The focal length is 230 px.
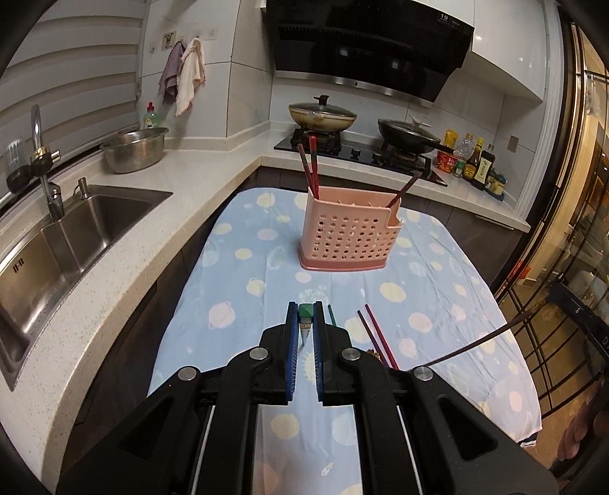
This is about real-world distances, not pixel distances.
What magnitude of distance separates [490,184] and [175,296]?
4.809ft

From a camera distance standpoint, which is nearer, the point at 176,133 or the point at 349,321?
the point at 349,321

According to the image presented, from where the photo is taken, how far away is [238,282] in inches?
15.26

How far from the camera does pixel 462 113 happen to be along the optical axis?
1.010 m

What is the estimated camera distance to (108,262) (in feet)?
0.952

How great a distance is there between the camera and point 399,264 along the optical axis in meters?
0.494

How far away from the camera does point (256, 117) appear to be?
102.9 centimetres

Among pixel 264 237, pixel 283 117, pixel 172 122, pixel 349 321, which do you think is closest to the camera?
pixel 349 321

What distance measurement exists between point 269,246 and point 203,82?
0.698m

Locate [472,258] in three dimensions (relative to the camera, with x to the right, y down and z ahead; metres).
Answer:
(0.823, 0.058, 0.941)

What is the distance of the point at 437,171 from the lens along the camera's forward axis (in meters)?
1.070

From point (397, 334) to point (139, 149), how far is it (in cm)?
85.9

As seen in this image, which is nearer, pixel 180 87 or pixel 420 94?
pixel 180 87

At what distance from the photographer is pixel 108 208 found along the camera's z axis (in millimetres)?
513

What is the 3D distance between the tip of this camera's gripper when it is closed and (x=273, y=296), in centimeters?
25.7

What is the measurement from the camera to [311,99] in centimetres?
114.2

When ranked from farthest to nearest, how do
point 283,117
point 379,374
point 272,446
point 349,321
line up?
point 283,117 > point 349,321 > point 272,446 > point 379,374

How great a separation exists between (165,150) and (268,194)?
1.854 ft

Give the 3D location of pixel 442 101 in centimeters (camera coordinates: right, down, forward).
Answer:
(80.3, -85.6, 100.2)

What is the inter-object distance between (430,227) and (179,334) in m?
0.709

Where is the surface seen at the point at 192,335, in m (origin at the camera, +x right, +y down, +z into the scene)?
(-0.163, 0.128, 0.295)

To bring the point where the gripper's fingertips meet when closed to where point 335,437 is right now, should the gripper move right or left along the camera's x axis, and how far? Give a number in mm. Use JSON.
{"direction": "right", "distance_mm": 36}

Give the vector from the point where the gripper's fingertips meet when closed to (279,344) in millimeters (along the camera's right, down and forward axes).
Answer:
(-10, 3, -46)

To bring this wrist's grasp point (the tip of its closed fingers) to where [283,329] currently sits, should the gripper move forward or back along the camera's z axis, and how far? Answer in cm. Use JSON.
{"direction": "back", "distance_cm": 3.7}

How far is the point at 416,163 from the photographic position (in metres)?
0.996

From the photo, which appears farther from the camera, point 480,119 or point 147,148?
point 480,119

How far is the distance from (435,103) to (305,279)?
1.321 metres
